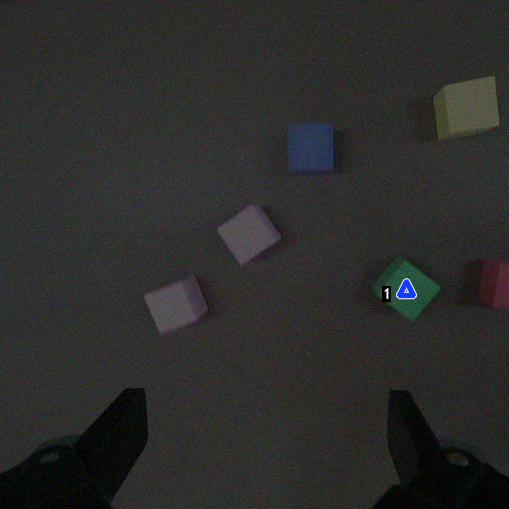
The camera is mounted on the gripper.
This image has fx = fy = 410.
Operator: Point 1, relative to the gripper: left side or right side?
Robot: right
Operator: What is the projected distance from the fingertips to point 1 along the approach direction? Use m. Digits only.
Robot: 0.393
